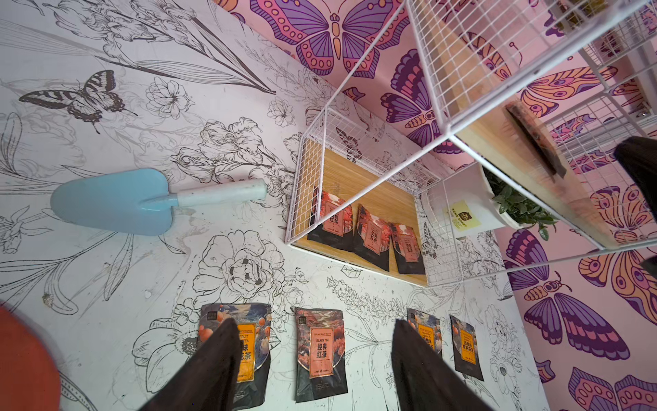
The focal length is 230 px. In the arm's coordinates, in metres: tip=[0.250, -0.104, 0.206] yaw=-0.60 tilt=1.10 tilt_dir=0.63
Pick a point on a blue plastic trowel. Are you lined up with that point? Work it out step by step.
Blue plastic trowel: at (126, 201)
Where the gripper would land if lowered straight down: (214, 339)
Gap right in the image ≈ -0.111 m
Gap up in the image ≈ 0.114 m
Image right, in the arm's axes = (cos(yaw), sin(yaw)) = (cos(-0.60), sin(-0.60)) = (0.825, -0.565)
Image up, in the arm's axes = (-sin(yaw), cos(yaw)) = (0.565, 0.825)
Move = gap right × image right + gap up × image up = -0.111 × (0.825, -0.565) + 0.114 × (0.565, 0.825) = (-0.027, 0.157) m
New position = tip + move = (0.250, -0.104) + (-0.027, 0.157) = (0.223, 0.053) m
Distance to move = √((-0.027)² + 0.157²) = 0.159 m
Lined up (within 0.02 m)? 0.159 ≥ 0.02, so no
